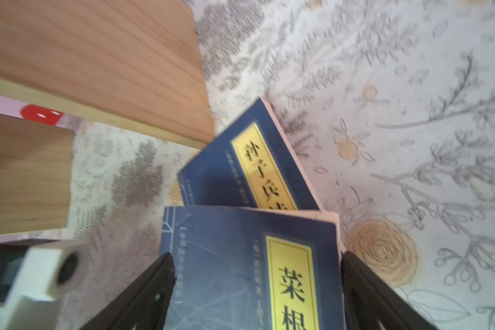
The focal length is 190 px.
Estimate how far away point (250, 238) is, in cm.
11.8
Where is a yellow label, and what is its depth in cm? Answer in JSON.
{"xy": [293, 302], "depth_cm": 10.3}
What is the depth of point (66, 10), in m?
0.122
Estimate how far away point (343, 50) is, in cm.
15.6
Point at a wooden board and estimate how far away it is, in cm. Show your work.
Position in the image: (30, 147)
Endpoints: (30, 120), (30, 230)
Apparent span = 230 - 120 = 110 px
Physical span ≈ 19.7 cm
Depth = focal length × physical span / apparent span = 190 × 19.7 / 110 = 34.0 cm
